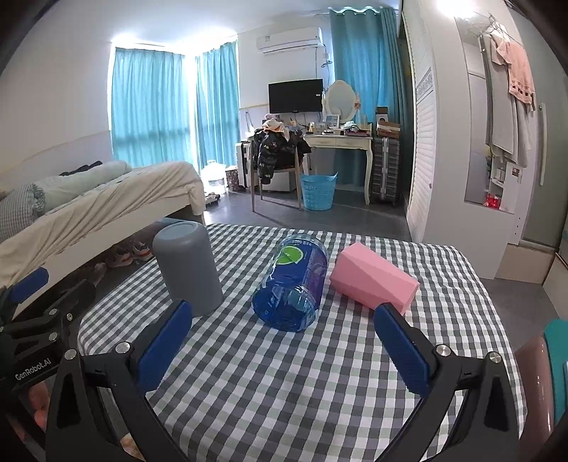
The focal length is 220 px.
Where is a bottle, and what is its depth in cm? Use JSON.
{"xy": [287, 300], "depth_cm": 20.0}
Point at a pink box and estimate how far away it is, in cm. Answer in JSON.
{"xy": [361, 275], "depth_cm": 23.0}
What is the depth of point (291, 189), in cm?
261.9
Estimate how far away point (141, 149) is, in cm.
243.8
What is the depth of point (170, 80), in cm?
245.6
